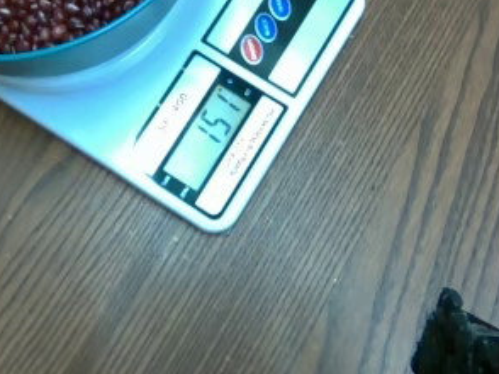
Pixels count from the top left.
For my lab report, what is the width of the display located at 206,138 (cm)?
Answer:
Just about 2.1 cm.
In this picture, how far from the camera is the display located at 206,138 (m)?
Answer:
Somewhere near 0.274 m.
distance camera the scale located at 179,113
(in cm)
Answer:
Somewhere near 27.7 cm.
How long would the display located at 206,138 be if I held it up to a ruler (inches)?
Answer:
Maybe 2.0 in.
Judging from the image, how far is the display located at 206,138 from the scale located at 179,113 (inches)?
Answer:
Looks like 0.7 in.
